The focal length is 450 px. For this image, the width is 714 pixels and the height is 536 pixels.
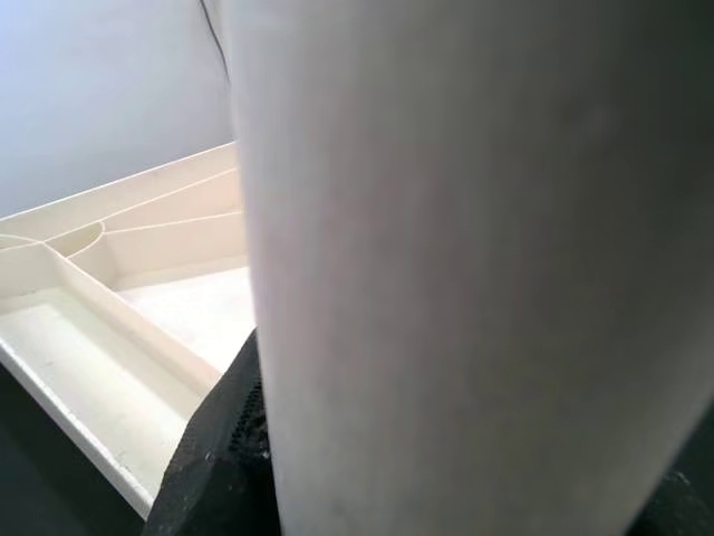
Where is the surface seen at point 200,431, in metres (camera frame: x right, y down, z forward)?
(-0.023, 0.025, 0.067)

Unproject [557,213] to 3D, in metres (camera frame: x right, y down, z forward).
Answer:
(0.023, -0.006, 0.052)

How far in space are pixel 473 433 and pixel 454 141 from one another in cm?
3.9

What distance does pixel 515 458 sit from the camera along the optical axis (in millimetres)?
64

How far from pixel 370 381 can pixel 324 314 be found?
0.037 feet

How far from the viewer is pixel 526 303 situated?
55mm

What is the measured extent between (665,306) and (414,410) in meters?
0.04

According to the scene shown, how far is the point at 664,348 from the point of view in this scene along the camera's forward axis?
2.37 inches

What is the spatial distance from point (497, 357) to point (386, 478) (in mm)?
25

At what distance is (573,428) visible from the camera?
0.06 meters

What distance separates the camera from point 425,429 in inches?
2.41

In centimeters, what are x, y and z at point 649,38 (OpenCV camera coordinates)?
(2.8, -2.1, 4.2)

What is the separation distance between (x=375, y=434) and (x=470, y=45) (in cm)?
5.0

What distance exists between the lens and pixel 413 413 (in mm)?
61

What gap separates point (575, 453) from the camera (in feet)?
0.21

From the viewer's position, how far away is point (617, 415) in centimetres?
6.3

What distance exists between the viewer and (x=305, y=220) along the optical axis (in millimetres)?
61
